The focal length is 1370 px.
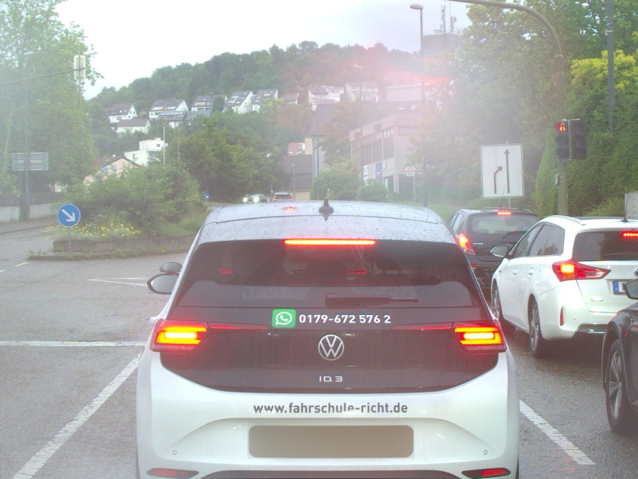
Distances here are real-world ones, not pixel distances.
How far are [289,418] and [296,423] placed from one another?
4 centimetres

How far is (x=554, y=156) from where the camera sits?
4225 centimetres

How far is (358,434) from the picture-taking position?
575 centimetres

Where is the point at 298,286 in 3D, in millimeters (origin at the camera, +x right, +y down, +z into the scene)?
(-86, 200, 5799)

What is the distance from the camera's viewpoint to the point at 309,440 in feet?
18.8

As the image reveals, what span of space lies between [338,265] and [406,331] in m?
0.44

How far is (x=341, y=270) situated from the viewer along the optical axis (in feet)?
19.2

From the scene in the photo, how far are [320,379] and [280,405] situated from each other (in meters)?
0.21

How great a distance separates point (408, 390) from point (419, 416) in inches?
4.8

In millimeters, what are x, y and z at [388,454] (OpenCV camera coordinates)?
(290, 894, 5720)

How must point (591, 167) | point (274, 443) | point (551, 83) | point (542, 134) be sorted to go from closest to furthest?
point (274, 443) < point (591, 167) < point (542, 134) < point (551, 83)

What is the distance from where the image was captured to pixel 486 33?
2284 inches

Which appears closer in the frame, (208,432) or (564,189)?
(208,432)

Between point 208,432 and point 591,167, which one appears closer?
point 208,432

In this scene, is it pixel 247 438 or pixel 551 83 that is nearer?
pixel 247 438

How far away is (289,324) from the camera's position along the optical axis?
19.0 feet

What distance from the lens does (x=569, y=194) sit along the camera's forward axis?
1331 inches

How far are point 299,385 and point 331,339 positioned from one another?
0.24 metres

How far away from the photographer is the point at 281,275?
5.85 m

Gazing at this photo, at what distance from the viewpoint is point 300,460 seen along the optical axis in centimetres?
567

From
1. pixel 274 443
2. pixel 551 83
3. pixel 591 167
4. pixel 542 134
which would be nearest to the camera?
pixel 274 443

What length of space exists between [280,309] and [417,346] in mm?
606

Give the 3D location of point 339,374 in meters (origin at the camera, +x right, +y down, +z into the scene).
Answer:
(0.09, 0.57, 5.78)
